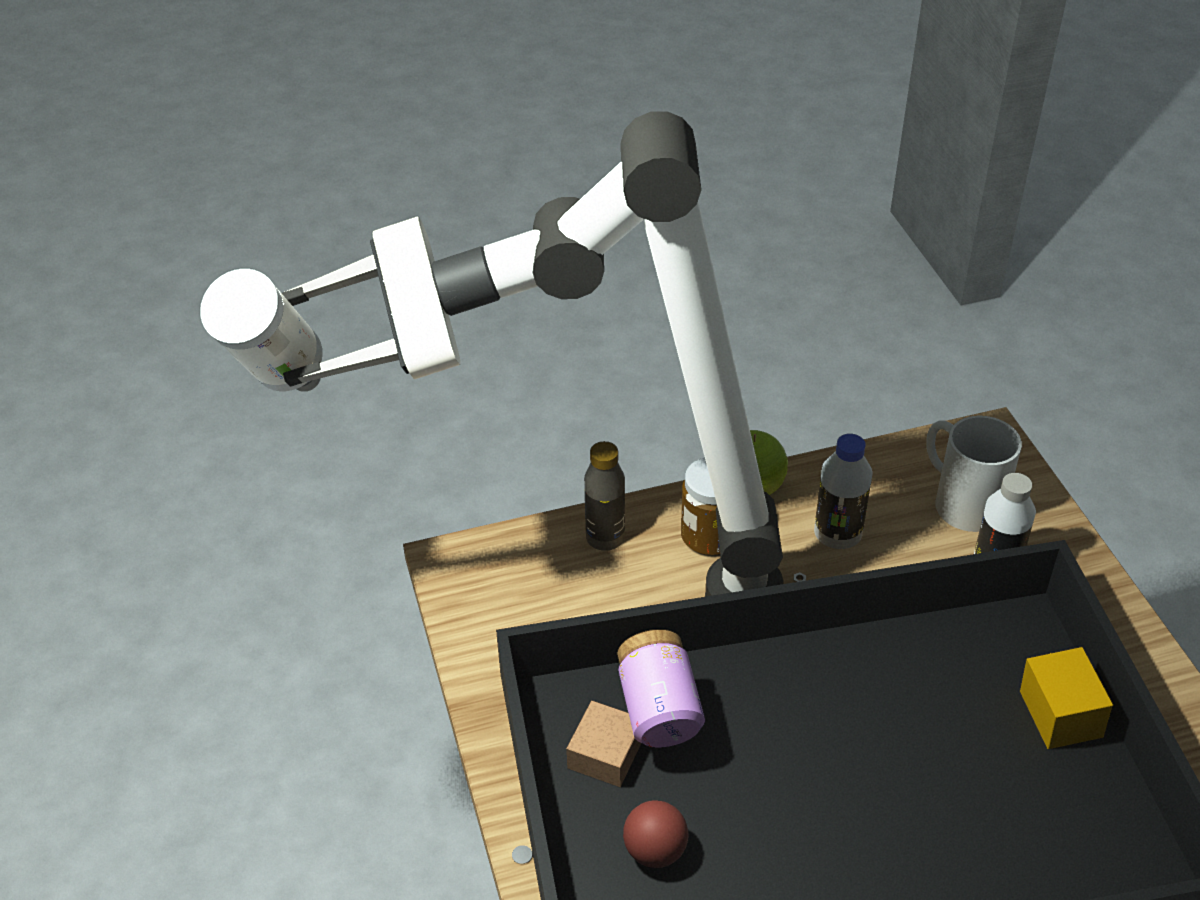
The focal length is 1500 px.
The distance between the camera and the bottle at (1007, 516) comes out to one hundred fifty-seven centimetres.
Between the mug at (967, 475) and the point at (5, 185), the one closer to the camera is the mug at (967, 475).
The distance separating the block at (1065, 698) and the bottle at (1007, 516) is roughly twenty-one centimetres.
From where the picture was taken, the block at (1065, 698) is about one hundred forty-five centimetres away.
